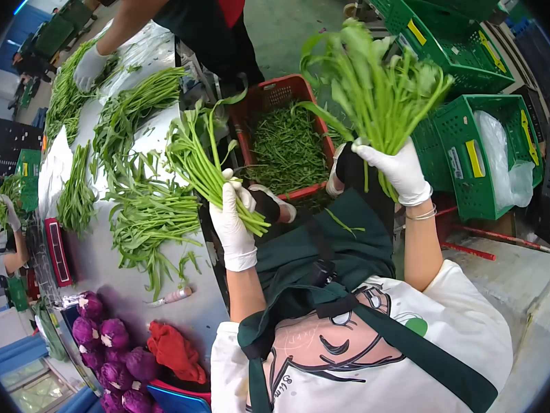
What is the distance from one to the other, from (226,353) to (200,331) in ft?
0.704

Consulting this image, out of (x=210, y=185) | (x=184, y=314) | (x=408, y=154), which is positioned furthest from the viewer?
(x=184, y=314)

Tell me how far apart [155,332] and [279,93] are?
1.220 m

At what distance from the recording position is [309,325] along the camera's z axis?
0.808 feet

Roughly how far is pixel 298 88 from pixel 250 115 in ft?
1.063

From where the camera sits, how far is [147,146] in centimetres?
45.1

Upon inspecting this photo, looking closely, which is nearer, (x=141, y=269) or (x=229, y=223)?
(x=229, y=223)

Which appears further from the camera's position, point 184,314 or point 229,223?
point 184,314

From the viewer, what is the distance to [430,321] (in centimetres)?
15.9

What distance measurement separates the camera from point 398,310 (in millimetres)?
199

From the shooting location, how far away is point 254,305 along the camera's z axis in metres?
0.338

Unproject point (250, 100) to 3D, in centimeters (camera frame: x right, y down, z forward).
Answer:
(-13.4, -58.1, 104.9)

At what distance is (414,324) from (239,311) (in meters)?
0.277

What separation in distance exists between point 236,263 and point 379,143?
26.9 centimetres

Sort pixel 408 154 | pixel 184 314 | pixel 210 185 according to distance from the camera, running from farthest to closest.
pixel 184 314, pixel 210 185, pixel 408 154

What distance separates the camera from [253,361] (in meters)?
0.231

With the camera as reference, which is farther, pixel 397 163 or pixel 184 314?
pixel 184 314

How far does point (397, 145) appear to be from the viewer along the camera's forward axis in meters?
0.237

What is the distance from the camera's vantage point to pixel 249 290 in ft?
1.089

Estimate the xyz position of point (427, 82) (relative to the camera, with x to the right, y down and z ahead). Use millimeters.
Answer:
(200, -163, 185)

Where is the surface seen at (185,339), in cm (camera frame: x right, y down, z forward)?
(-24.2, 36.0, 45.4)

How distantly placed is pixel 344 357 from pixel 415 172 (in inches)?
9.71

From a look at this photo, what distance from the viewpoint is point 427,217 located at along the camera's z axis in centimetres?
26.1
